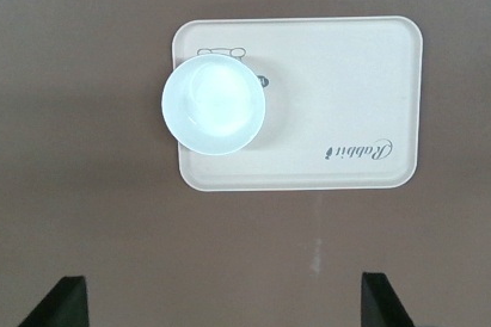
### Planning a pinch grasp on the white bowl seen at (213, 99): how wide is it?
Around 4.7 in across.

